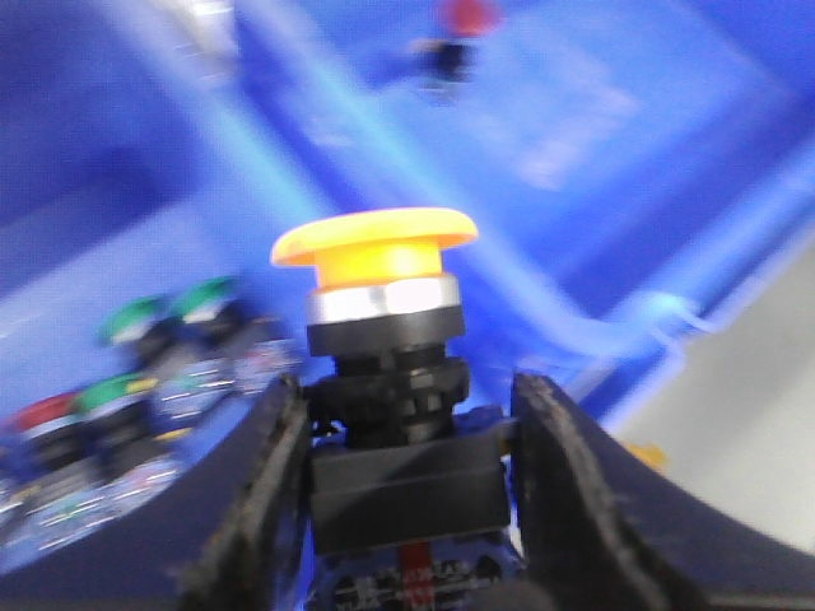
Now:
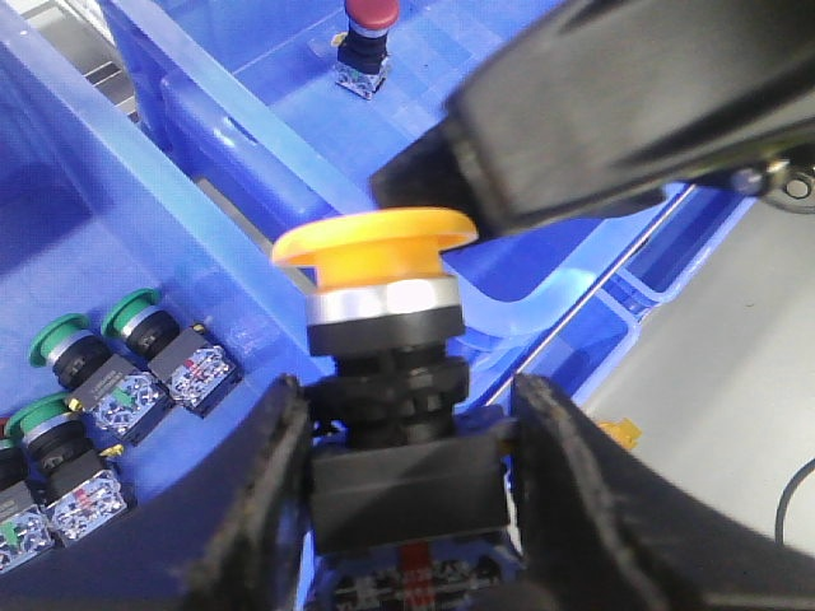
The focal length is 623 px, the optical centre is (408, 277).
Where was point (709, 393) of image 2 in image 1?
[743, 427]
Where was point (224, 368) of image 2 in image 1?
[291, 362]
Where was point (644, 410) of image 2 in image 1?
[675, 438]
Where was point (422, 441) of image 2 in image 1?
moved
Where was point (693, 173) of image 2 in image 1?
moved
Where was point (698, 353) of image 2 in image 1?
[734, 384]
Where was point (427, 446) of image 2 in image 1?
moved
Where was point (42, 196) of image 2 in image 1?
[121, 179]
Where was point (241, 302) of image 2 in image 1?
hidden
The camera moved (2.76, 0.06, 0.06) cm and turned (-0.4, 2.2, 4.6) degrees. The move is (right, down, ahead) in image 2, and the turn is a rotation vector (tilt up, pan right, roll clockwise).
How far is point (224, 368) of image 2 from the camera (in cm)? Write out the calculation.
Match in image 1: (291, 362)
Lens distortion: small
With the camera's turn undone = (291, 362) rotated by (0.4, -2.2, -4.6) degrees = (273, 368)
Disparity in x = 273 − 224 = 49 px
Pixels from centre = 273 − 408 = -135 px
Depth = (focal length × move right − pixels from centre × move ahead) / disparity = (623 × 2.76 − (-135) × 0.06) / 49 = (1719.48 − (-8.1)) / 49 = 1727.58 / 49 = 35.3 cm
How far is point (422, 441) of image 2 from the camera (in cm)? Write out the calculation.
Match in image 1: it moved, so can't triangulate
Estimated depth ≈ 10.5 cm
